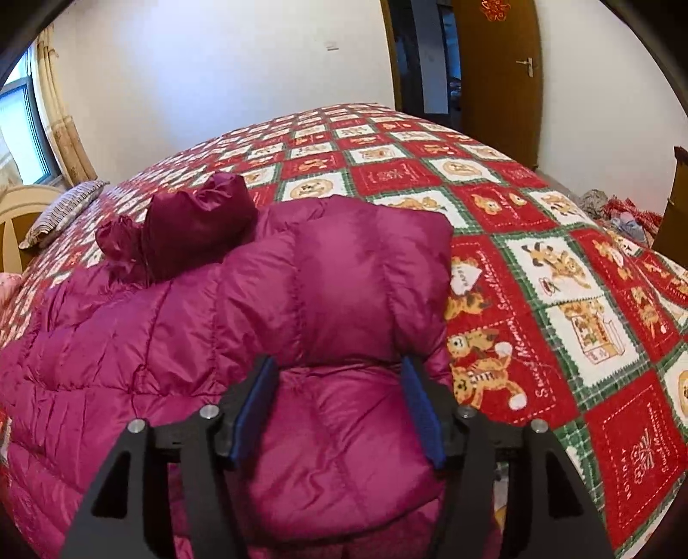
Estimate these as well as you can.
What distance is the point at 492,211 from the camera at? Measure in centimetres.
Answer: 21.0 cm.
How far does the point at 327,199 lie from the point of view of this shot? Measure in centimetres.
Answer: 20.9 cm.
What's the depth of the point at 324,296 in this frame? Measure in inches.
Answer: 4.7 in.
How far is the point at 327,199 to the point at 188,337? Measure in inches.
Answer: 5.9 in.
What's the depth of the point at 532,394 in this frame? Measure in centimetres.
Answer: 9.8 cm.
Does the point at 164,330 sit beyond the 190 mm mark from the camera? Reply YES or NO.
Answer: NO.
